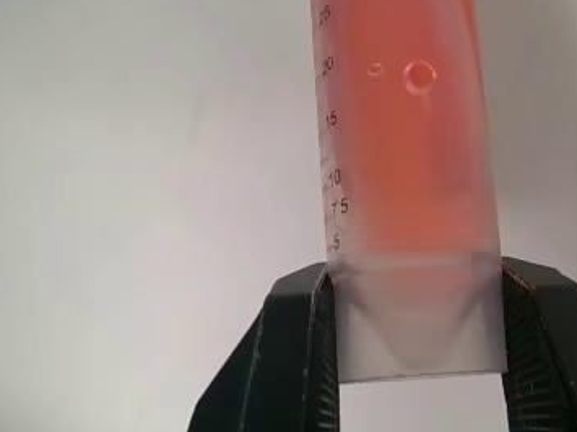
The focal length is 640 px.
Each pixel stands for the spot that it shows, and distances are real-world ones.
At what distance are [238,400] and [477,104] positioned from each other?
58 mm

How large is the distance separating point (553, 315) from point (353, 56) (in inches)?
1.95

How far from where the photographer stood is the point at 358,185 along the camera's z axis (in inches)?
3.81

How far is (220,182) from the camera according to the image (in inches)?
7.55

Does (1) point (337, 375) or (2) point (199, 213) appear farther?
(2) point (199, 213)

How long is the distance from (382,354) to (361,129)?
34 mm

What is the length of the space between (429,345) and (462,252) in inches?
0.57

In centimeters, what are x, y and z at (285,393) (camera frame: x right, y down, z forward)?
(0.0, 1.9, 6.7)

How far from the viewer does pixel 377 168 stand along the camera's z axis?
0.315 ft

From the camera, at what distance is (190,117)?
0.196 m

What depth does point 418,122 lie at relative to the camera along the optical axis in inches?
3.76

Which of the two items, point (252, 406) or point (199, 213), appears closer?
point (252, 406)

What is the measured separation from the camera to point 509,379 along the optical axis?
8.9 cm

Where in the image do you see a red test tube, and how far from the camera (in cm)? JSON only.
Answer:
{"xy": [403, 106], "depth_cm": 9.6}

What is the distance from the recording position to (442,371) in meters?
0.090

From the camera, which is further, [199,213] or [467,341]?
[199,213]

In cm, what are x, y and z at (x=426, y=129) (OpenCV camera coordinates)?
(2.1, -1.3, 9.5)

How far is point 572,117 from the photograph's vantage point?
0.165m
